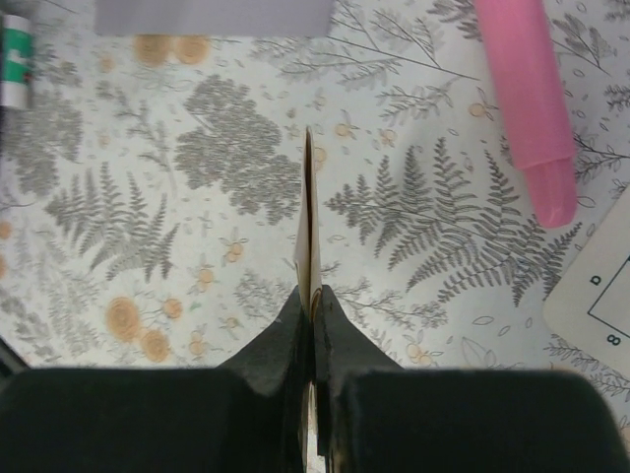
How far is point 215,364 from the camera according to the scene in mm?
342

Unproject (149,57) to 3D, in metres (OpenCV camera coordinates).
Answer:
(-0.139, -0.150, 0.356)

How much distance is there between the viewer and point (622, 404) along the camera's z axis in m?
0.24

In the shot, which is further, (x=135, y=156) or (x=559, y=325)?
(x=135, y=156)

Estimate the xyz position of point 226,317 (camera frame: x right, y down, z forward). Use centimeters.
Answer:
(-7.0, 6.4, 33.7)

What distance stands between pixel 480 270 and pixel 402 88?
12.9cm

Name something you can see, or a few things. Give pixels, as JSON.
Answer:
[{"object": "letter", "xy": [307, 217]}]

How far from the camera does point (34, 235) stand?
1.357ft

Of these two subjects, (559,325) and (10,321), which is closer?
(559,325)

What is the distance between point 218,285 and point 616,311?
0.27m

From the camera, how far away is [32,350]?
16.53 inches

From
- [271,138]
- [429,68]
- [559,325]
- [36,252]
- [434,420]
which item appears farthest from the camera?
[36,252]

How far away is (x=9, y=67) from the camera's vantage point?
39.1cm

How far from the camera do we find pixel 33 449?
0.03 m

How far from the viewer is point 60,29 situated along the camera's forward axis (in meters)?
0.39

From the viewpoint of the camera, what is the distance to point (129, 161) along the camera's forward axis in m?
0.37

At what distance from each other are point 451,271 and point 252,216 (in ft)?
0.49

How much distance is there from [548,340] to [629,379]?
4.6cm
